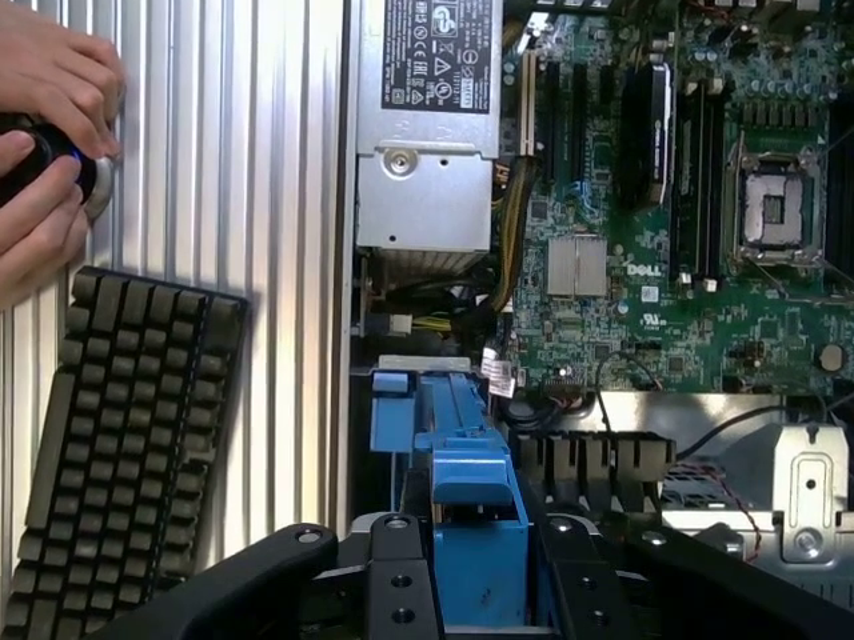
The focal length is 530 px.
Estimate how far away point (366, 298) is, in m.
0.272
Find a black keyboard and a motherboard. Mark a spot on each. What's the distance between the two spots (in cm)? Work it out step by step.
Black keyboard: at (150, 352), depth ≈ 37.8 cm
Motherboard: at (689, 236), depth ≈ 37.9 cm
Gap in the image plane ≈ 40.0 cm
Depth gap = 37.9 - 37.8 = 0.1 cm
Straight-line distance = √(gap in the image plane² + depth gap²) = √(40.0² + 0.1²) = 40.0 cm
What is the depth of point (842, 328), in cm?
40.9
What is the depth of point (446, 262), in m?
0.284
